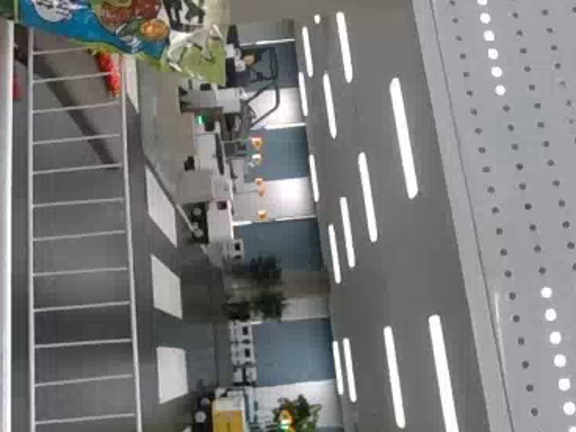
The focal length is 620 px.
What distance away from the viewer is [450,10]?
1.692 feet

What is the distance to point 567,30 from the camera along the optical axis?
0.509 metres

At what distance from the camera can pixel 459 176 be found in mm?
478

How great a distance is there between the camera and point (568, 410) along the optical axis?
1.474ft

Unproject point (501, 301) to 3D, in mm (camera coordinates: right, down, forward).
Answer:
(155, 62, 464)

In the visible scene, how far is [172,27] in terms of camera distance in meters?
0.481

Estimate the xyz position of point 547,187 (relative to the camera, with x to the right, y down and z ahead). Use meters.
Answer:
(0.195, -0.022, 0.480)

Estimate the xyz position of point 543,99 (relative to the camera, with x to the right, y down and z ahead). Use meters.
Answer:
(0.200, -0.092, 0.496)

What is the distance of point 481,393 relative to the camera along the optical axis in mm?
456

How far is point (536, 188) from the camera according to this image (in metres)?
0.480

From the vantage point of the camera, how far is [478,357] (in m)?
0.458

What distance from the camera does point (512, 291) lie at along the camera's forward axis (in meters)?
0.466

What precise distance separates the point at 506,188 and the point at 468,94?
0.081 m

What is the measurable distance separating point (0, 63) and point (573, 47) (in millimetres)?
462
